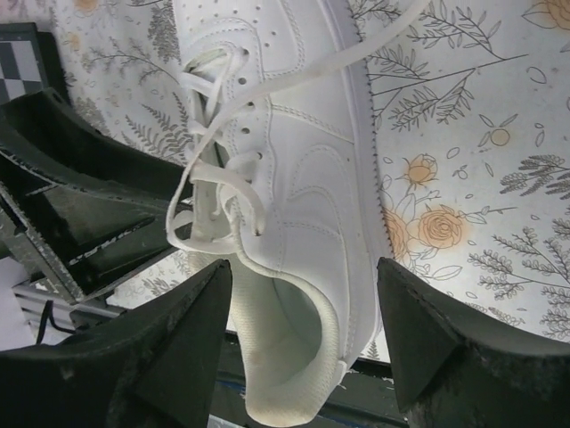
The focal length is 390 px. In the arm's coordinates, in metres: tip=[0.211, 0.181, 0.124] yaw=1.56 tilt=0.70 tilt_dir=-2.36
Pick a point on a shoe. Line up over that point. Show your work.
Shoe: pixel (284, 218)
Where the gripper would land: (403, 182)
Gap right in the picture ≈ -0.029 m
Gap up in the picture ≈ 0.003 m
Picture right, in the arm's axes = (cos(yaw), sin(yaw)) = (cos(1.56), sin(1.56)) = (0.011, 1.000)
Picture up, in the arm's axes = (-sin(yaw), cos(yaw)) = (-1.000, 0.011)
Move = gap right × picture right + gap up × picture up = -0.029 × (0.011, 1.000) + 0.003 × (-1.000, 0.011) = (-0.003, -0.029) m
New position = tip + move = (0.211, 0.181) + (-0.003, -0.029) = (0.208, 0.152) m
Length of the move = √((-0.003)² + (-0.029)²) = 0.029 m
Already lined up (within 0.02 m)? 0.029 ≥ 0.02, so no
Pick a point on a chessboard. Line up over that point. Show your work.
Chessboard: pixel (12, 62)
Where the gripper would land: (403, 182)
Gap right in the picture ≈ -0.405 m
Gap up in the picture ≈ 0.071 m
Picture right, in the arm's axes = (cos(yaw), sin(yaw)) = (cos(1.56), sin(1.56)) = (0.011, 1.000)
Picture up, in the arm's axes = (-sin(yaw), cos(yaw)) = (-1.000, 0.011)
Move = gap right × picture right + gap up × picture up = -0.405 × (0.011, 1.000) + 0.071 × (-1.000, 0.011) = (-0.075, -0.404) m
New position = tip + move = (0.211, 0.181) + (-0.075, -0.404) = (0.136, -0.223) m
Length of the move = √((-0.075)² + (-0.404)²) = 0.411 m
Already lined up (within 0.02 m)? 0.411 ≥ 0.02, so no
